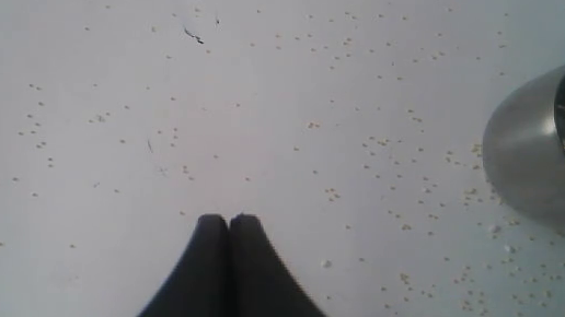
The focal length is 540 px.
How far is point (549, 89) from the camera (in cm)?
22.7
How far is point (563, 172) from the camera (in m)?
0.214
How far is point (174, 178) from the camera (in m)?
0.295
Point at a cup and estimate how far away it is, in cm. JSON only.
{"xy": [529, 148], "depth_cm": 23.4}
